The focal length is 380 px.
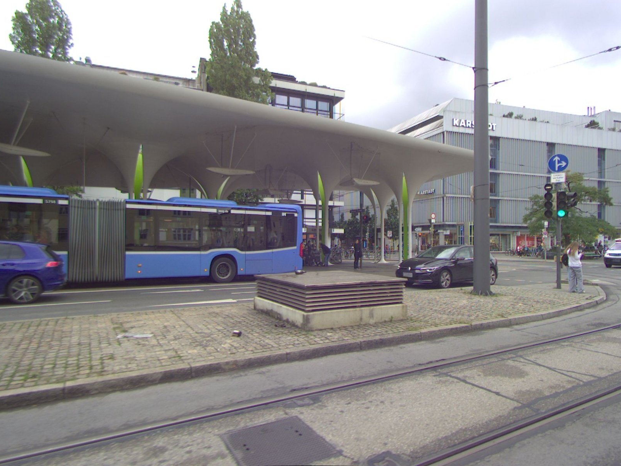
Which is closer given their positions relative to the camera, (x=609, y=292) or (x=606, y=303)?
(x=606, y=303)

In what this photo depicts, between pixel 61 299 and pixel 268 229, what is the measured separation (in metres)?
8.32

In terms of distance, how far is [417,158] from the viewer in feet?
75.6

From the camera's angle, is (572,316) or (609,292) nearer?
(572,316)

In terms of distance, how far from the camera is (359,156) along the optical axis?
23.7m

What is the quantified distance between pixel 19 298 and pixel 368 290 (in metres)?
8.11

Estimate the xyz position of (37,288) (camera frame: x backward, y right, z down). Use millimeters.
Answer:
(-8932, -6369, 1251)

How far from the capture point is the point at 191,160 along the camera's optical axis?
2317 centimetres

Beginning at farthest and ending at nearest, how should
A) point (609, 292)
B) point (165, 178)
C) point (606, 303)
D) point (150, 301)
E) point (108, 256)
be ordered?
point (165, 178)
point (108, 256)
point (609, 292)
point (606, 303)
point (150, 301)

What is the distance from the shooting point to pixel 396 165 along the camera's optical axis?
24017 mm

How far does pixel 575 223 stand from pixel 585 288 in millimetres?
34837

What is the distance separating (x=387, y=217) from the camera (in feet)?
199

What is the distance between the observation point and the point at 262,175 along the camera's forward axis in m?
32.2

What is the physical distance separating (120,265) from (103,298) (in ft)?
13.4

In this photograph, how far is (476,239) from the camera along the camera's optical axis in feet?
33.4

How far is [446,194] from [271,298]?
55036 mm

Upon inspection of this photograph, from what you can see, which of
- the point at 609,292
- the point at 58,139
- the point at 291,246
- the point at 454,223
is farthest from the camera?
the point at 454,223

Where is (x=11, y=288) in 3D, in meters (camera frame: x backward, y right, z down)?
(-8.67, -6.77, 1.20)

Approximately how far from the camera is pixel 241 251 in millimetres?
14673

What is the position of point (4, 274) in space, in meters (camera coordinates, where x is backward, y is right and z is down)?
(-8.61, -6.88, 0.90)

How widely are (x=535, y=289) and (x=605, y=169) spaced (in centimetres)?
7299

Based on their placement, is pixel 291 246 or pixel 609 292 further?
pixel 291 246

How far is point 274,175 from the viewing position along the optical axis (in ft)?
105
